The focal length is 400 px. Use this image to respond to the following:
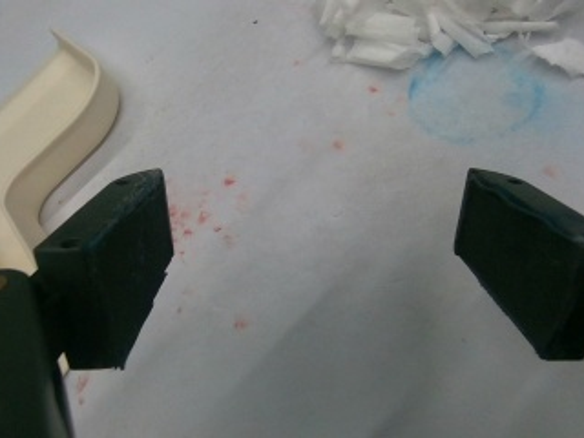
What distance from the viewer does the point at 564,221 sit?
7.0cm

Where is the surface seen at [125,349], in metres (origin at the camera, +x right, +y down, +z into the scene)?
(-0.034, 0.027, 0.081)

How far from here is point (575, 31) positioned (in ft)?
0.470

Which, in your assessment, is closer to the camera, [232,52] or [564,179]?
[564,179]

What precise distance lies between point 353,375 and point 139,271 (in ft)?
0.218

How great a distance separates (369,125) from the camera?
0.501 feet

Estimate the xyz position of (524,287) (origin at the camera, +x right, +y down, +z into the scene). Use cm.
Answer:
(4.6, 1.4, 7.8)

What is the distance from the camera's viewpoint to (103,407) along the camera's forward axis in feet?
0.436

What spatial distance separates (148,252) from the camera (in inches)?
3.75

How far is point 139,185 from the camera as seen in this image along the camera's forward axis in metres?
0.097

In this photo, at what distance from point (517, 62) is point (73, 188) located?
7.77 inches

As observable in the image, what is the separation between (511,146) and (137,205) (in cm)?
11.8

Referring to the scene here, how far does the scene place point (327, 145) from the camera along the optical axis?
155mm

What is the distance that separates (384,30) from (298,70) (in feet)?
0.134

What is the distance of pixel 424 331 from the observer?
114 mm

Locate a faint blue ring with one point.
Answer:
(475, 92)

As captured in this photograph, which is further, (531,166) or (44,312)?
(531,166)

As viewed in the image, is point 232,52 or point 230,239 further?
point 232,52
